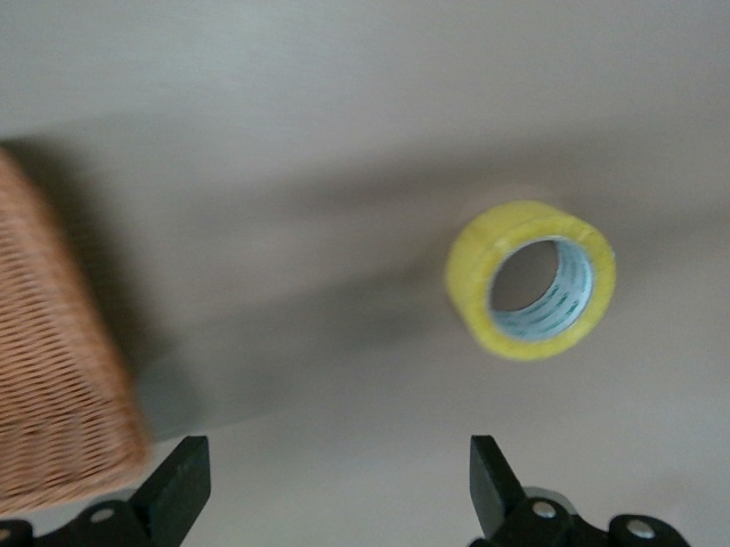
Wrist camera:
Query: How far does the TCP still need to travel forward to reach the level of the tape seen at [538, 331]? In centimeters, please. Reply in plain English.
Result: 17.5 cm from the fingertips.
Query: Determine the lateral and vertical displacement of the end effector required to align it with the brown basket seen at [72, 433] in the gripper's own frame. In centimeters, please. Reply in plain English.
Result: Move 20.8 cm left and 6.6 cm down.
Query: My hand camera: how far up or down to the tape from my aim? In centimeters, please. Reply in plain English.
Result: You need 0.7 cm up.
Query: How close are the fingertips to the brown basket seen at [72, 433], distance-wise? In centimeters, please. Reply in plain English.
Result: About 26.6 cm from the brown basket.
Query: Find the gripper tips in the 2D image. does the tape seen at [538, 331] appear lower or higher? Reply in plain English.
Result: The tape seen at [538, 331] is higher in the 2D image.
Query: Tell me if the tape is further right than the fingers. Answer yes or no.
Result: yes
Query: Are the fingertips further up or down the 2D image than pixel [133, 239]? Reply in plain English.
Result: The fingertips are further down in the 2D image.
